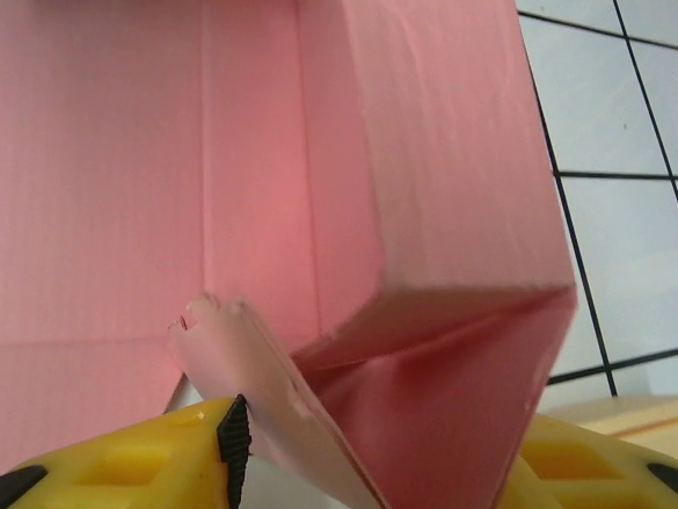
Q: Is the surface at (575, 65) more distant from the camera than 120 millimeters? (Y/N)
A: Y
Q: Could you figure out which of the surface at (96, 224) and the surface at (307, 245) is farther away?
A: the surface at (307, 245)
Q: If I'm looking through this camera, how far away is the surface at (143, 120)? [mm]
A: 159 millimeters
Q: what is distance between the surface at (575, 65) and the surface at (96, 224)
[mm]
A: 272 millimeters
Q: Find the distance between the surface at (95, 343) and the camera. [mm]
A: 136 millimeters
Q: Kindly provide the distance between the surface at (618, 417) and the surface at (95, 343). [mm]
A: 175 millimeters
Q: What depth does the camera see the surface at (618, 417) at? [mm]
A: 159 millimeters
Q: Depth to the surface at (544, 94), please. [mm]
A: 252 millimeters
